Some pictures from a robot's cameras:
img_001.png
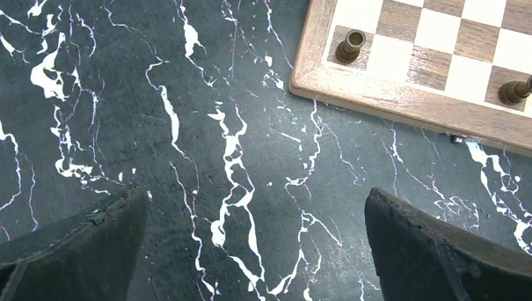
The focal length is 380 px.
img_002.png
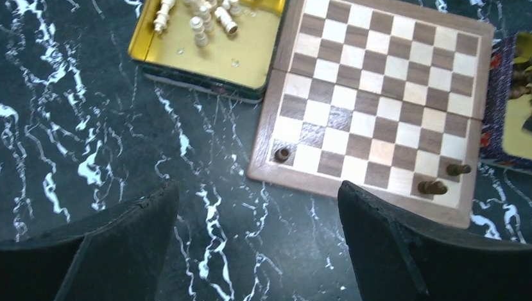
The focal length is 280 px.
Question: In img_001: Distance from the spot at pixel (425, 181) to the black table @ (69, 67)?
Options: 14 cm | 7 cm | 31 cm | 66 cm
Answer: 31 cm

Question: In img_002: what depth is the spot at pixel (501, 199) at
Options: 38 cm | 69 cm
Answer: 38 cm

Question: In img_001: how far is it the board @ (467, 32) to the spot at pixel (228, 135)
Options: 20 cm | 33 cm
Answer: 20 cm

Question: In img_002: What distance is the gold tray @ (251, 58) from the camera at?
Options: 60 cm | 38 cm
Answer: 38 cm

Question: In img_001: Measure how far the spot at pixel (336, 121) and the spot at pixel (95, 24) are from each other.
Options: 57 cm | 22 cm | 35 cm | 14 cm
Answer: 22 cm

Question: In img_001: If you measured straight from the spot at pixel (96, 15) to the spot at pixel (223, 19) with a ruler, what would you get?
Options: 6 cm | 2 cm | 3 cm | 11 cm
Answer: 11 cm

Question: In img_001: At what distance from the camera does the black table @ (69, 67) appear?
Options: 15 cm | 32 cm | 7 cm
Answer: 32 cm

